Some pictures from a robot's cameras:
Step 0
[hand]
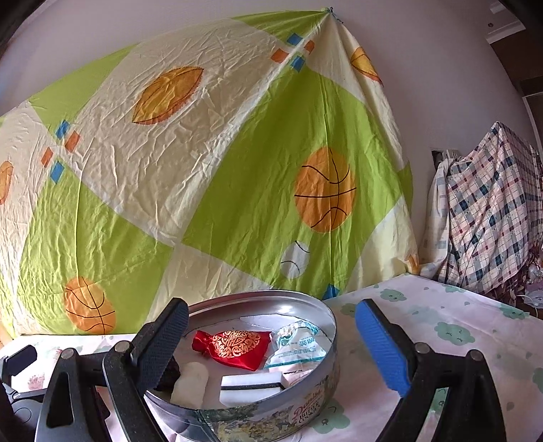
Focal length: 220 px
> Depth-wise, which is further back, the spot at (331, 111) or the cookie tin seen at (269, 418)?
spot at (331, 111)
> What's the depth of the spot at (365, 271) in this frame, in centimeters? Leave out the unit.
43.8
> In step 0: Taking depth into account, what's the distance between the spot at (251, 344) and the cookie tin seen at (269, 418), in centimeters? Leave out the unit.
13.6
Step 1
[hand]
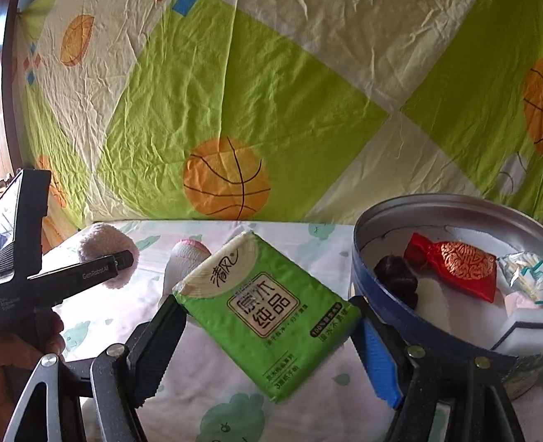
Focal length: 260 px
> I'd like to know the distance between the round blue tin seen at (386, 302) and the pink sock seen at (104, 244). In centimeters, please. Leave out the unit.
25.7
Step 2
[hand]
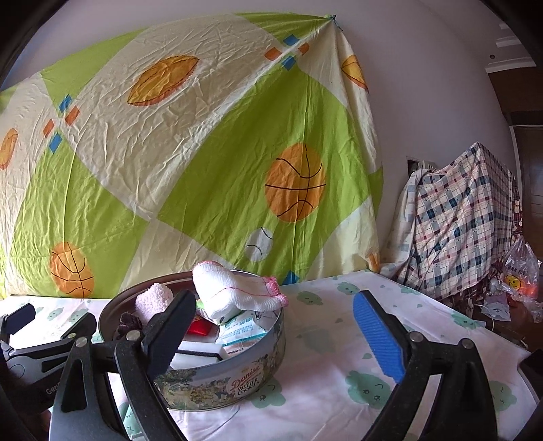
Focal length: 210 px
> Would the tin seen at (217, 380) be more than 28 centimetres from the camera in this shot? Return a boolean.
false
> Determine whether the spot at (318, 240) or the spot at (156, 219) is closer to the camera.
spot at (156, 219)
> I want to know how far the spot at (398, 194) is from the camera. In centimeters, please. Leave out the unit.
52.4
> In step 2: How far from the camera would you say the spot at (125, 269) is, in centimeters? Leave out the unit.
35.7
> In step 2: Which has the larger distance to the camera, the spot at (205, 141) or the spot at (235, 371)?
spot at (205, 141)
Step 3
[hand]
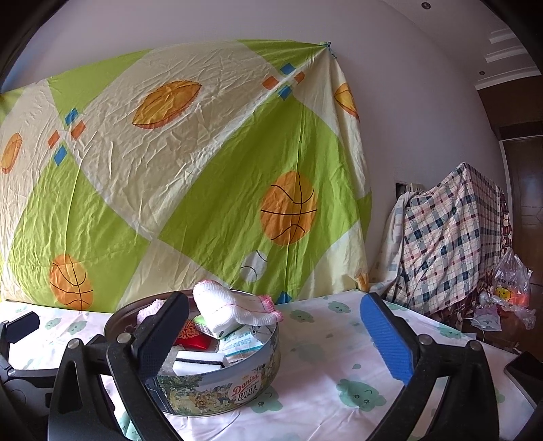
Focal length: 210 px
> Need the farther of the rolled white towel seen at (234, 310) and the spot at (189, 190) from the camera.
spot at (189, 190)
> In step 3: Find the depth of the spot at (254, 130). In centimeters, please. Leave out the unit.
40.7
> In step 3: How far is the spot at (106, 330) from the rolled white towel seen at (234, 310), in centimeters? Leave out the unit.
19.2
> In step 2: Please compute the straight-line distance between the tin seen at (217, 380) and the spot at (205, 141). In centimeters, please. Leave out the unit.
36.4
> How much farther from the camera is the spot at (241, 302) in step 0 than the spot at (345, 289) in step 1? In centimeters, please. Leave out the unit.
12.1
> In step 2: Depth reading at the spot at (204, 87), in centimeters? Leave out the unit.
32.3
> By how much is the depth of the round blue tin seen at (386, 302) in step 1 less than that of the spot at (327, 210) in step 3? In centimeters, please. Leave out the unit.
33.6
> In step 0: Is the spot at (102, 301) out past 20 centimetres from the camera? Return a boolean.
true
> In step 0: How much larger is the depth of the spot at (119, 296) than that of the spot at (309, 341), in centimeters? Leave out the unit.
13.5
